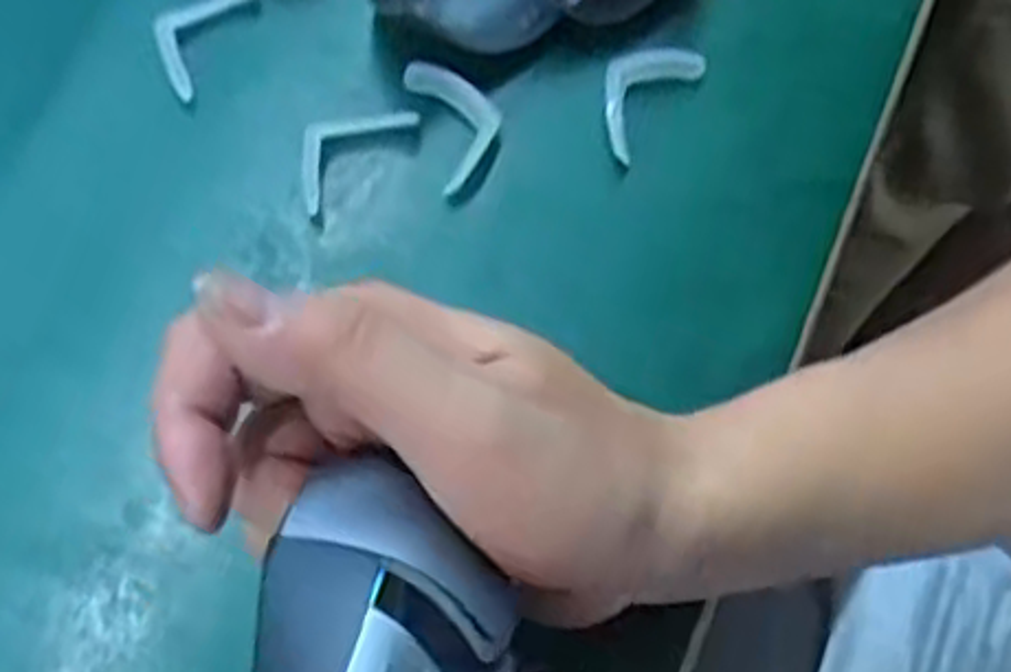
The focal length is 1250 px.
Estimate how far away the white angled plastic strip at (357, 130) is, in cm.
39.3
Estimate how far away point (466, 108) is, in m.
0.390
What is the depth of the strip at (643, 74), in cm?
40.3
